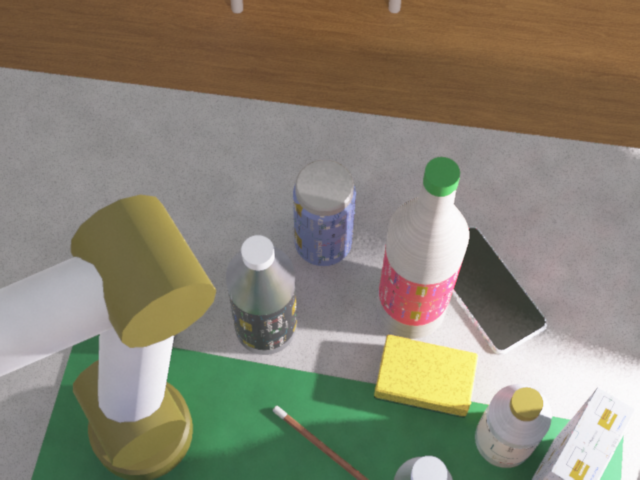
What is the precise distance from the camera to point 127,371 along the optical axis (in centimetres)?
84.8

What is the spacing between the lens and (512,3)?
8.149 ft

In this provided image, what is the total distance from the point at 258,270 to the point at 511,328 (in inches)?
12.47

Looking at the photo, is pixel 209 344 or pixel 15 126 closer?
pixel 209 344

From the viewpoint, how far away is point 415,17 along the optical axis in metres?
2.463

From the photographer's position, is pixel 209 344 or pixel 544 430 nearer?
pixel 544 430

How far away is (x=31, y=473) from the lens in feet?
3.442

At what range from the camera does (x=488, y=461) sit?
3.463 feet

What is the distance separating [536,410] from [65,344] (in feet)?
1.445

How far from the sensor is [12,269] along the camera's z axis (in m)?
1.149

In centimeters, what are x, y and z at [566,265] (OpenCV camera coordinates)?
(27.9, 2.9, 115.7)

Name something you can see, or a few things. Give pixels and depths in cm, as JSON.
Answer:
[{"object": "phone", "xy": [495, 297], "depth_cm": 113.0}, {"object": "jar", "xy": [323, 212], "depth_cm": 103.6}]

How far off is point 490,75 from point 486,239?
130.3 centimetres

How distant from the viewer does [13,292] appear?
0.753 meters

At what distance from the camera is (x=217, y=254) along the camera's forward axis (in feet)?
3.804

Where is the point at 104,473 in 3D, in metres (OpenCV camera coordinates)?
(-0.221, 0.240, 1.047)

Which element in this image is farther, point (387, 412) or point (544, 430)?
point (387, 412)

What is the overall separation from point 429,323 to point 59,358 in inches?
15.76
